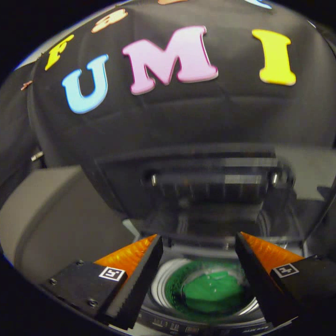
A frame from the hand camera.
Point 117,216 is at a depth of 363 millimeters.
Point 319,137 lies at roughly 417 millimeters from the camera.
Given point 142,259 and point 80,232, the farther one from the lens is point 80,232.
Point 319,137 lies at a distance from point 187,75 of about 644 millimeters.
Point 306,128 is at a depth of 428 millimeters.
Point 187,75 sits 473 millimeters from the camera.
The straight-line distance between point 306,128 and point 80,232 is 855 millimeters.
